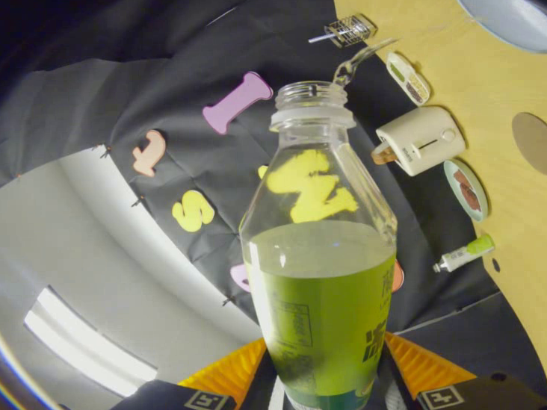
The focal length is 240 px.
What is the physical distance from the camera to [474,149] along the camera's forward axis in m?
0.43

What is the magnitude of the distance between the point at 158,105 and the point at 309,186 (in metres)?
1.16

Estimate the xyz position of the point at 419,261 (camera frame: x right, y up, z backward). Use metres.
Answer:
(0.593, -0.260, -0.830)

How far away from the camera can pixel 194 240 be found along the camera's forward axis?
4.116ft

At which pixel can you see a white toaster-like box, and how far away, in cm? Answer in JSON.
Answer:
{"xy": [417, 139], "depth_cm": 47.3}

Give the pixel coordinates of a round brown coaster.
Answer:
(538, 144)

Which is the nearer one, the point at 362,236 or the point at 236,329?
the point at 362,236

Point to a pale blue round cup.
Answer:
(504, 13)

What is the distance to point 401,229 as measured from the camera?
2.667 feet

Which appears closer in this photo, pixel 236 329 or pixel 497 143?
pixel 497 143

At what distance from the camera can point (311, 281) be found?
6.8cm

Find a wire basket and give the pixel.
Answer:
(351,29)

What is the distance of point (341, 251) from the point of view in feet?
0.23

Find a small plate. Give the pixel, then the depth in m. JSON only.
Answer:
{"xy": [467, 191], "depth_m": 0.550}

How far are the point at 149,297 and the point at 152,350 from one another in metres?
0.43

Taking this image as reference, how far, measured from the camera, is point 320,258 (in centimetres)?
6.9

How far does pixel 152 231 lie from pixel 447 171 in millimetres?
1548

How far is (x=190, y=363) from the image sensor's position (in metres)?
1.32

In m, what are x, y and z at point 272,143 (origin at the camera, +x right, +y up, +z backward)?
(-0.012, 0.259, -0.865)

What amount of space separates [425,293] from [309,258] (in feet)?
3.72

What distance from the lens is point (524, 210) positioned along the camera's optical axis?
300 millimetres

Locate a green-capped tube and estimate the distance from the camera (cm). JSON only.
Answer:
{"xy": [463, 254], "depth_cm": 55.6}

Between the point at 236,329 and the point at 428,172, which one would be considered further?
the point at 236,329
